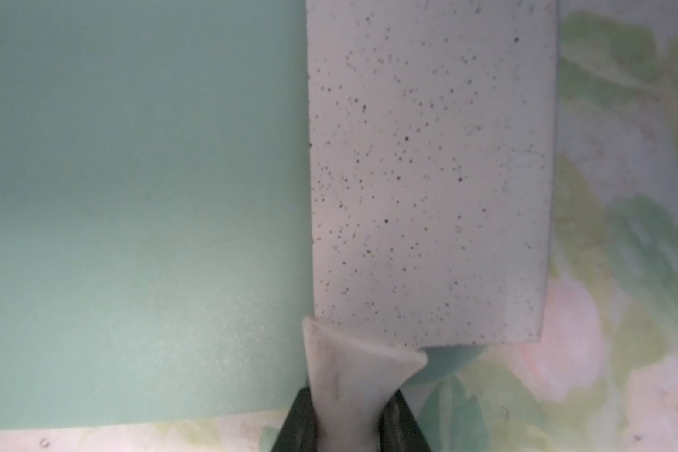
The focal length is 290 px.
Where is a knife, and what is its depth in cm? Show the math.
Location: (431, 149)
Endpoints: (312, 220), (550, 222)
Size in the image = sqrt((550 - 312)^2 + (222 - 220)^2) = 238 px
Real size ≈ 6.8 cm
Depth = focal length * real size / size in the image = 290 * 6.8 / 238 = 8.3 cm
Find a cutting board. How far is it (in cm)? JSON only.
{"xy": [100, 186], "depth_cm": 9.4}
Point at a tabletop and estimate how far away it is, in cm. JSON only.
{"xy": [645, 186], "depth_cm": 8.8}
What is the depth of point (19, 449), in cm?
11.1
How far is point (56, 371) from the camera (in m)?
0.105
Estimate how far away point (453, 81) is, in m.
0.083
